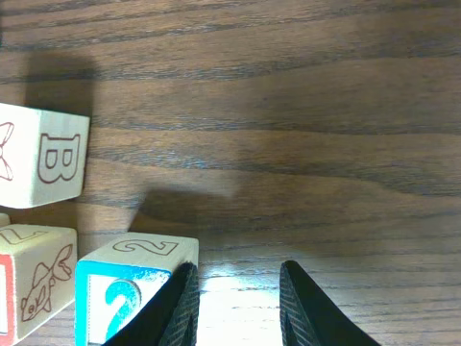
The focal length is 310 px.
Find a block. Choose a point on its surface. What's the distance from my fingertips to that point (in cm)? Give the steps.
Where the fingertips would meet: at (234, 286), depth ≈ 9.5 cm
Block: at (14, 145), depth ≈ 8.8 cm
Ahead = object depth − fingertip depth = 8.8 − 9.5 = -0.7 cm
Right of the fingertips ≈ -6.3 cm
Down from the fingertips ≈ -4.2 cm
Distance = √(ahead² + right² + down²) = √((-0.7)² + (-6.3)² + (-4.2)²) = 7.6 cm
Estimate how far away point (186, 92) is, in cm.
11.1
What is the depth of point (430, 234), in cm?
10.2
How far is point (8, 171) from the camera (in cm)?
8.9
